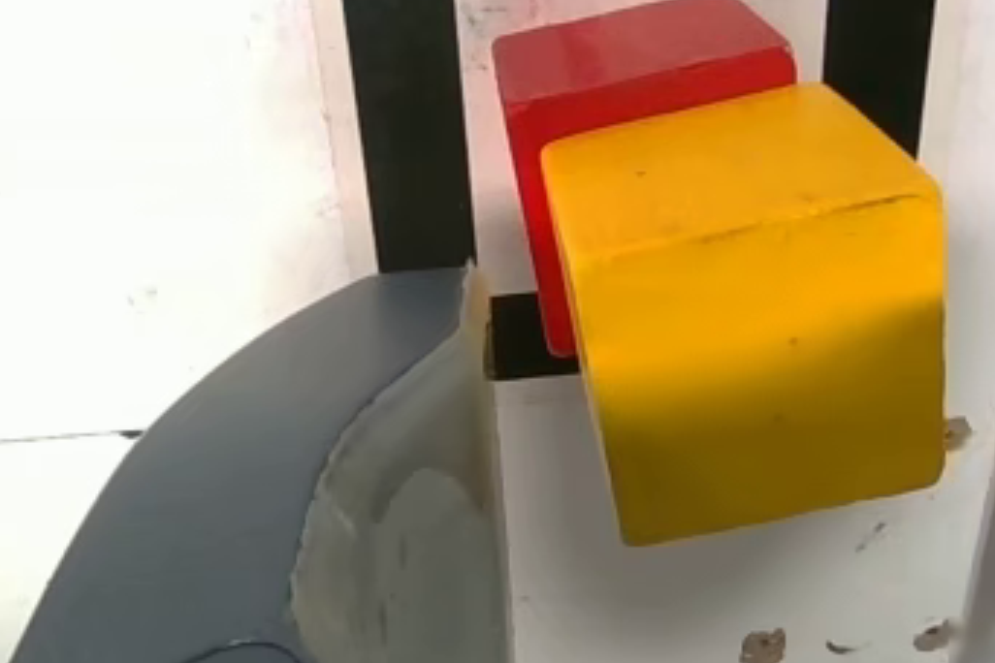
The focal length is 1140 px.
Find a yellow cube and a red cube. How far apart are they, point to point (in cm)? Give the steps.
Yellow cube: at (760, 370), depth: about 12.8 cm
Red cube: at (624, 50), depth: about 16.4 cm
Offset across the image: about 4.8 cm
Depth offset = 16.4 - 12.8 = 3.6 cm
Total distance = sqrt(offset across the image^2 + depth offset^2) = sqrt(4.8^2 + 3.6^2) = 6.0 cm
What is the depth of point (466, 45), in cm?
18.8
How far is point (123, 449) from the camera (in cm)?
22.5
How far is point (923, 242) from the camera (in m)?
0.122
